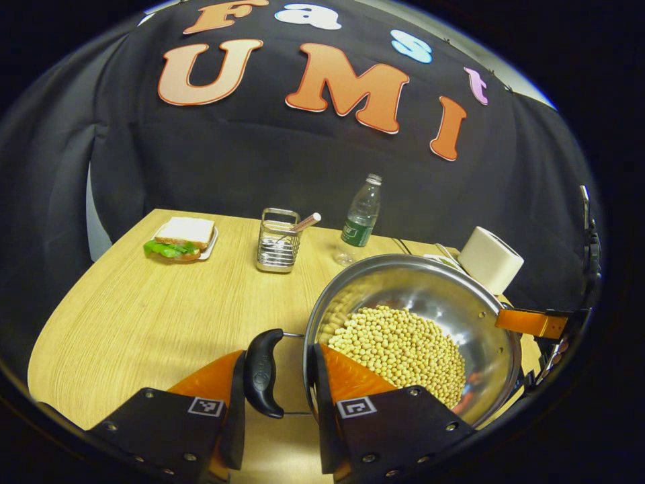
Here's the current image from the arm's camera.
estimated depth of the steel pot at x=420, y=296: 26.7 centimetres.
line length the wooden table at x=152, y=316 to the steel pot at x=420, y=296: 37.8 centimetres.
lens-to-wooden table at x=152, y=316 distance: 21.5 centimetres.
